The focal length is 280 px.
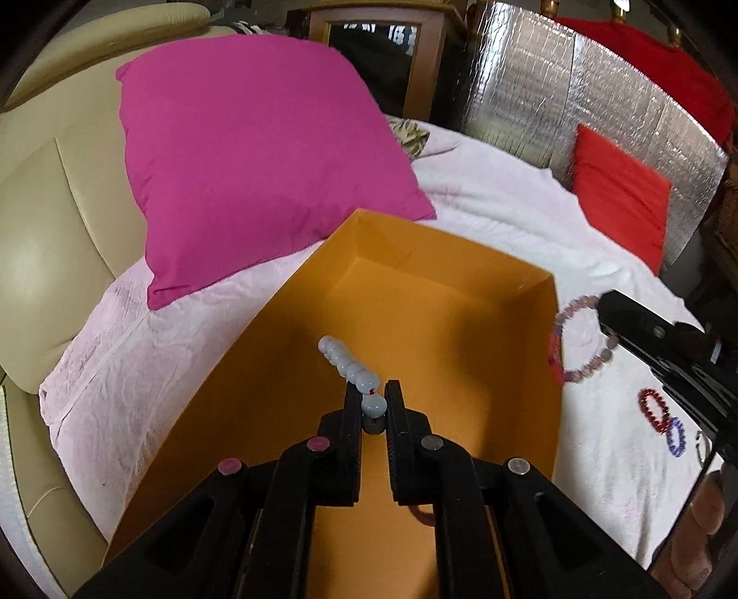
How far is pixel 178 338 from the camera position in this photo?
217mm

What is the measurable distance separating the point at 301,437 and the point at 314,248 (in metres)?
0.21

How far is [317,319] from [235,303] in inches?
3.32

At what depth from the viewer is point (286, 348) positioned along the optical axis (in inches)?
8.49

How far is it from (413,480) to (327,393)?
13.9 cm

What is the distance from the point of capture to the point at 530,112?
617 millimetres

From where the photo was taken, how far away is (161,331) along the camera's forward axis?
0.22 m

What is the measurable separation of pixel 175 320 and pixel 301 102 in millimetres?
275

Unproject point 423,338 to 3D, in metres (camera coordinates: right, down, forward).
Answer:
(0.047, 0.019, 0.237)

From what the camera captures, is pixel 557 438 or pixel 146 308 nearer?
pixel 557 438

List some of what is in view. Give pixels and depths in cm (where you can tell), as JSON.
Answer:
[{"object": "metal ring", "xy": [701, 444]}, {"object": "red bracelet", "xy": [652, 408]}, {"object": "purple bracelet", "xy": [677, 435]}, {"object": "cream leather sofa", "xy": [51, 193]}, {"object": "white bead bracelet", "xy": [350, 366]}, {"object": "magenta cushion", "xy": [258, 151], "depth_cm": 22.9}]

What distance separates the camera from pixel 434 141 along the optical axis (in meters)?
0.44

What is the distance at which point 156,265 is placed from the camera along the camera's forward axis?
219 mm

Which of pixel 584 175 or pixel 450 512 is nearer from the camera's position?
pixel 450 512

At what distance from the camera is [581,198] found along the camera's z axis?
1.842ft

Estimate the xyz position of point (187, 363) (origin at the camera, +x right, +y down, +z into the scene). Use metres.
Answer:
(-0.153, 0.040, 0.203)

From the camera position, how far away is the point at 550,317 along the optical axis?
0.648 feet

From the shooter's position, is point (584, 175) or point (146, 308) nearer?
point (146, 308)
